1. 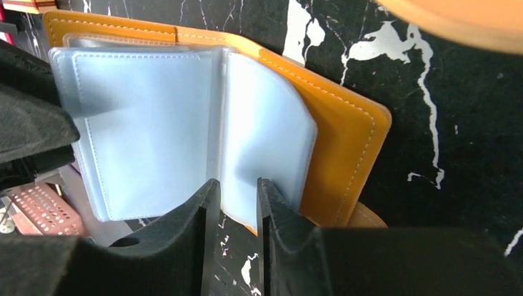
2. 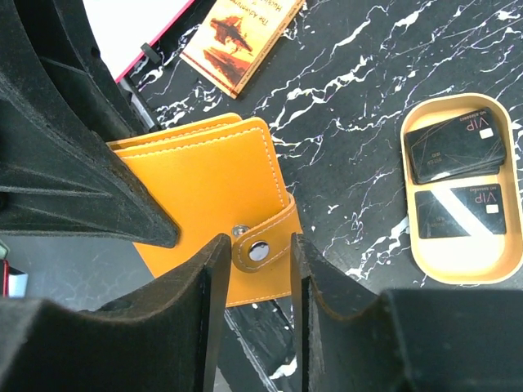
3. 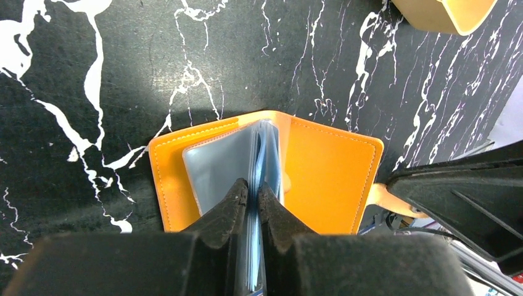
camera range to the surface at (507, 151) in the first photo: 82 mm.
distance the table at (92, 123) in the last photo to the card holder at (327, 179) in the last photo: 137 mm.
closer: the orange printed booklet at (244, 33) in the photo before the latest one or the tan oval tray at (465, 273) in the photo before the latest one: The tan oval tray.
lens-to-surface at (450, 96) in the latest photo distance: 361 mm.
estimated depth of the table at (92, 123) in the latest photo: 127 mm.
